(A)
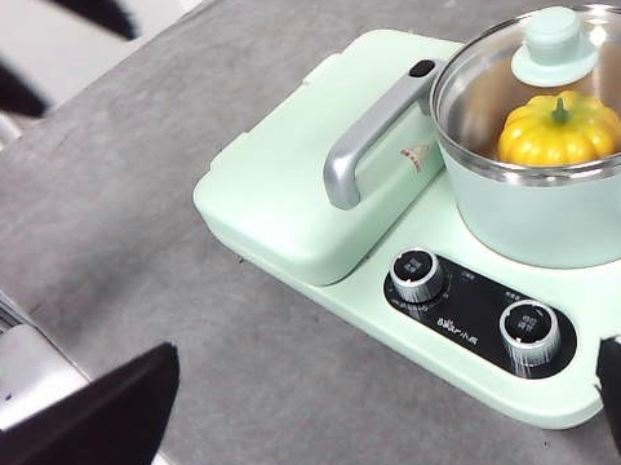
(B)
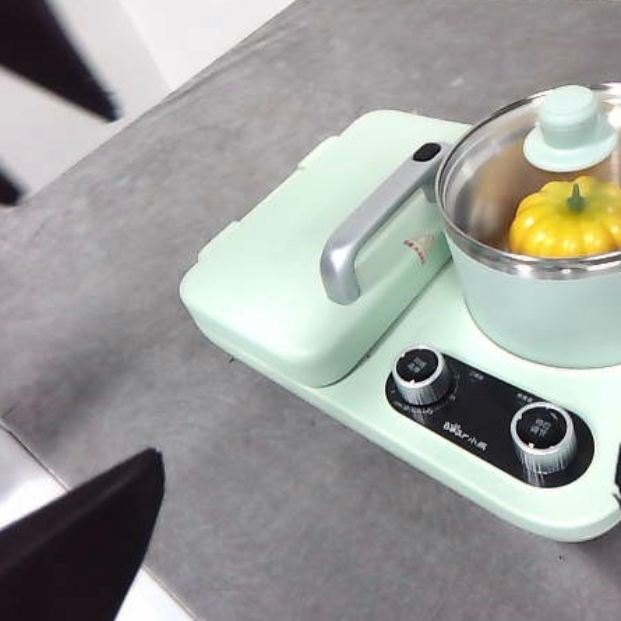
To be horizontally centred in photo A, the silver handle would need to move left.
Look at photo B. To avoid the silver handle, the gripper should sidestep left.
